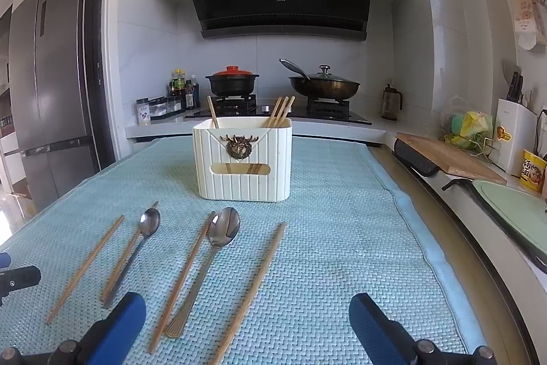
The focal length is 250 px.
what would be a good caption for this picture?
spoons and chopsticks on a blue kitchen table
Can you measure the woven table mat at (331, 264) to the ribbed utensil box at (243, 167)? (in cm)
Approx. 20 centimetres.
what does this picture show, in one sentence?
a gripper's view of a kitchen table with spoons, chopsticks and a white utensil holder on a blue cloth, with a stove in the background.
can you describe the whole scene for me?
it's a kitchen seen from a robot or hand-held gripper, with a table covered by a light blue woven cloth. spoons and wooden chopsticks are laid out in front of a white ribbed holder that has more chopsticks in it. behind that there's a stove with a red-lidded pot and a lidded pan, plus a fridge on the left and a counter with a cutting board on the right.
